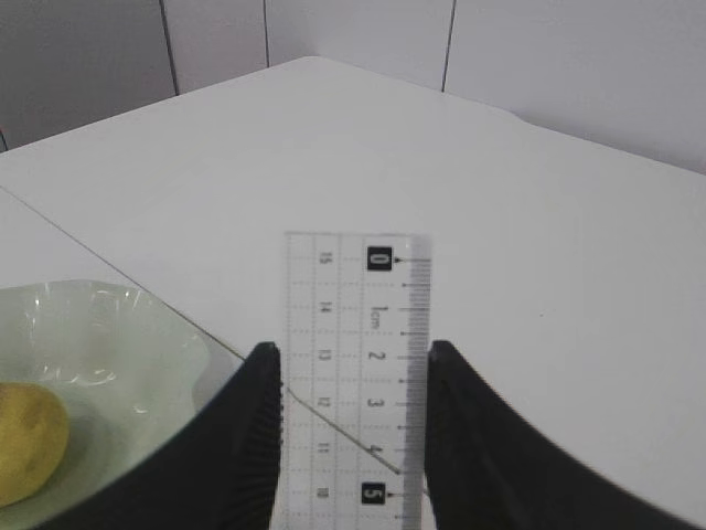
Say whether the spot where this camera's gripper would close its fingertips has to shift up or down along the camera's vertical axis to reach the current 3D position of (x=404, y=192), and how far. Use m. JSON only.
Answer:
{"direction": "up", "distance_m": 0.085}

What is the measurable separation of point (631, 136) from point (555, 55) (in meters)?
0.15

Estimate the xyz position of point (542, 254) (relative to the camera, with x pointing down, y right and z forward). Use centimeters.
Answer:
(1.0, 18.2, 52.8)

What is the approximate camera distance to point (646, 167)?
2.257 feet

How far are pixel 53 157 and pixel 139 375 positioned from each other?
42.1cm

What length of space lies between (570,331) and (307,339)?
37.0 cm

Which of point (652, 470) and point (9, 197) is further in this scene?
point (9, 197)

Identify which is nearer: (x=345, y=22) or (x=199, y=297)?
(x=199, y=297)

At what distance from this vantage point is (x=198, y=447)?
3.04 inches

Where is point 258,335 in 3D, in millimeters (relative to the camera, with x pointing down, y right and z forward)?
(72, -76, 428)

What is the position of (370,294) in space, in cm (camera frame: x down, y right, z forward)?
(1.1, 0.3, 12.2)

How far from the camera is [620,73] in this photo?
73.3cm

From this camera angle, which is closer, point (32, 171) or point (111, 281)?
point (111, 281)

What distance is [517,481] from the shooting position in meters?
0.07

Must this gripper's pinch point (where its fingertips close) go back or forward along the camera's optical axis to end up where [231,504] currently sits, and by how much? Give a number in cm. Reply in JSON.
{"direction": "back", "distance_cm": 5.2}

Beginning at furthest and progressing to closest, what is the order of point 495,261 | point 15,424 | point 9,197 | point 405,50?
point 405,50
point 9,197
point 495,261
point 15,424

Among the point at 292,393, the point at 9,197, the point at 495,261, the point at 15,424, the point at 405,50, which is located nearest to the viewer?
the point at 292,393

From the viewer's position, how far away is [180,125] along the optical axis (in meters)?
0.76

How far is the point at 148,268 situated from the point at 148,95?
0.95 meters

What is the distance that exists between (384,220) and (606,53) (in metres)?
0.42

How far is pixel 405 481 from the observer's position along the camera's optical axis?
12.5 centimetres

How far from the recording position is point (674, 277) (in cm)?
50.1

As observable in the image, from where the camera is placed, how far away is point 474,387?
95 mm

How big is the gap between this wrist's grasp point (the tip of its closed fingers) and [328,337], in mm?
7

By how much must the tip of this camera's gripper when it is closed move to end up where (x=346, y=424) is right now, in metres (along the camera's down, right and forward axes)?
(0.016, -0.001, 0.003)

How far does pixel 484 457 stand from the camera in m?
0.07

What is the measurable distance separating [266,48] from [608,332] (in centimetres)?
91.1
